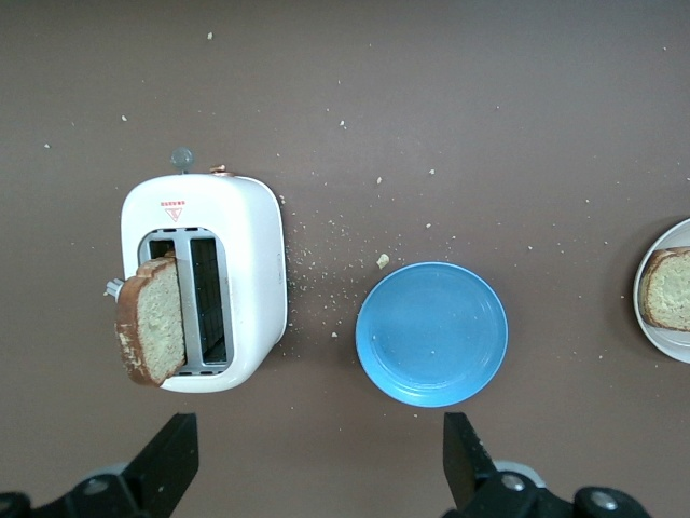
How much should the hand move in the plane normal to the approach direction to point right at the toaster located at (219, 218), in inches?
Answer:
left 4.4, up 3.3
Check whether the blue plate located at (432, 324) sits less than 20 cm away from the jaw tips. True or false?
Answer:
false
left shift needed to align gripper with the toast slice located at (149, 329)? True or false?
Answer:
true
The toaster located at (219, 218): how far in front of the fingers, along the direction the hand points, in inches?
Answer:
9.4
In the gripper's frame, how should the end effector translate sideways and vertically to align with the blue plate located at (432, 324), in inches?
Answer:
right 4.8, down 2.1
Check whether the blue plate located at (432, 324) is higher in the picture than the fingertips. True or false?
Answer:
true
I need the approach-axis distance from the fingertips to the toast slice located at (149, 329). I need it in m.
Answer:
0.194
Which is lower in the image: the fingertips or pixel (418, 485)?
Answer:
pixel (418, 485)
